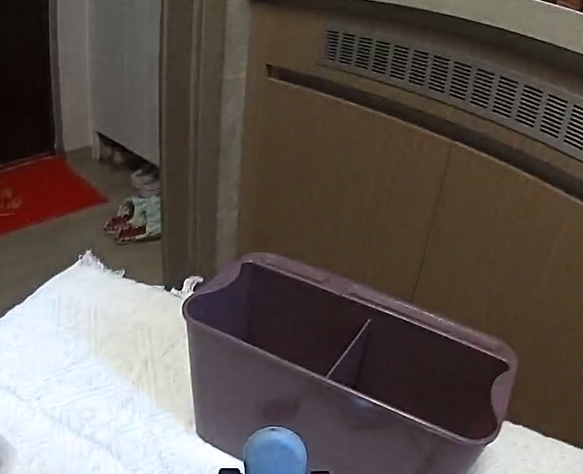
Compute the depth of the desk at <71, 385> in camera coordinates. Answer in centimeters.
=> Roughly 36.6 cm.
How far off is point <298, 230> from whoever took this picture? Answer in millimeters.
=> Roughly 1084 mm.
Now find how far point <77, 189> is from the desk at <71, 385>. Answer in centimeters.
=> Roughly 176.9 cm.
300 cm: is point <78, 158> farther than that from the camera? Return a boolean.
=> False
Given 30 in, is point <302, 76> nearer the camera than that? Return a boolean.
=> False
